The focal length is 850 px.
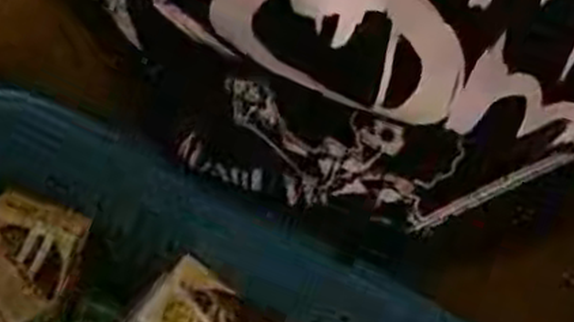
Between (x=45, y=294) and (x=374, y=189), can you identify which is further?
(x=45, y=294)

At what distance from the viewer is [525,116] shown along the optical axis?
261mm

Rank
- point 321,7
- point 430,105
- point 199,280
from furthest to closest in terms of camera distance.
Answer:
point 199,280, point 430,105, point 321,7

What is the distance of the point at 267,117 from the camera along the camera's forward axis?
1.168 feet

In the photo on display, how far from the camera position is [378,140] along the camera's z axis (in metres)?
0.340

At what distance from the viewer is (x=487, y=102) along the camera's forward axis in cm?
26.1

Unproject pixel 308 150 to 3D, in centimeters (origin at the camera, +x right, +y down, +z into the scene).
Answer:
(0.9, -0.4, 35.0)

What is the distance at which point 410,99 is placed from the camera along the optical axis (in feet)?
0.880

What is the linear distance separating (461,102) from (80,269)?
11.07 inches

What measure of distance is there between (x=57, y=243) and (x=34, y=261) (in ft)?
0.050

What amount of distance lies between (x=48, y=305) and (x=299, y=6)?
0.940 feet

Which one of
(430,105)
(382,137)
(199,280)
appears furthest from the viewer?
(199,280)

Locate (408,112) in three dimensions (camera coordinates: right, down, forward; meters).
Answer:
(0.039, -0.016, 0.272)

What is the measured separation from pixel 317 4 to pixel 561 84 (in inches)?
2.99

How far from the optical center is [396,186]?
1.120ft

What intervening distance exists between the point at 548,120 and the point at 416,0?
0.187 feet

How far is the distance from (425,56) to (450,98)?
0.018m

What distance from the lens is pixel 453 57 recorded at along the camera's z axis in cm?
25.4

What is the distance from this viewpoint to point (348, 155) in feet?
1.127

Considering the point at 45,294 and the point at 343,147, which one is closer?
the point at 343,147

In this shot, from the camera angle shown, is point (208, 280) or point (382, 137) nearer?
point (382, 137)

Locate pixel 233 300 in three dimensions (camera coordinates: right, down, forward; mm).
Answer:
(-29, 77, 465)

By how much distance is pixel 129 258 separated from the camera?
1.583 feet
